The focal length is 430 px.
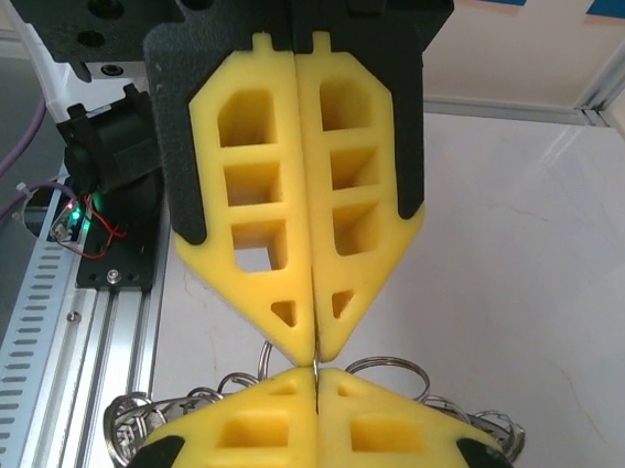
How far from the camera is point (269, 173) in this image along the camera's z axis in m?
0.085

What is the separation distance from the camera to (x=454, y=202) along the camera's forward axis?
1.860 feet

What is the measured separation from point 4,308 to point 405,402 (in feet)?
1.439

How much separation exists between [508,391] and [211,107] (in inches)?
17.60

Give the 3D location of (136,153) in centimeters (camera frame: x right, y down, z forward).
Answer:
(-14.9, -6.8, 36.6)

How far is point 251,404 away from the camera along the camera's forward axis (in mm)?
73

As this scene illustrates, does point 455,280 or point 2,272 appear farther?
point 455,280

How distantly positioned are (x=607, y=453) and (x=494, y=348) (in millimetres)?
133

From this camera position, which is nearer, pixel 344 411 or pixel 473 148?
pixel 344 411

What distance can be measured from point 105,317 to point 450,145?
19.76 inches

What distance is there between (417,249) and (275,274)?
1.465 feet

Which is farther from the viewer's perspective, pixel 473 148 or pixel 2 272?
pixel 473 148

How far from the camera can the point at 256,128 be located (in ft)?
0.293

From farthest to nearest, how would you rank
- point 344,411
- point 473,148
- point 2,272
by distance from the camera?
1. point 473,148
2. point 2,272
3. point 344,411

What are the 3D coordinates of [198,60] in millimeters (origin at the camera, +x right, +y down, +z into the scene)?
(-20, -31, 76)

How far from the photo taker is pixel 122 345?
39.3 centimetres

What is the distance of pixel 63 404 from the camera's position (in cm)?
35.6

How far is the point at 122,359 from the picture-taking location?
385mm

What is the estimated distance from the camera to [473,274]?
0.503 meters

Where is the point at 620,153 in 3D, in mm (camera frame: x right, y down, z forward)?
(498, -130, 693)

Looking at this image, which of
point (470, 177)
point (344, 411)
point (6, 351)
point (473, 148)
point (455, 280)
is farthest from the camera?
point (473, 148)

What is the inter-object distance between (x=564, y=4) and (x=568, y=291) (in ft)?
1.482

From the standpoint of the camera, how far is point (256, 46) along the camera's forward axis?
0.079 metres
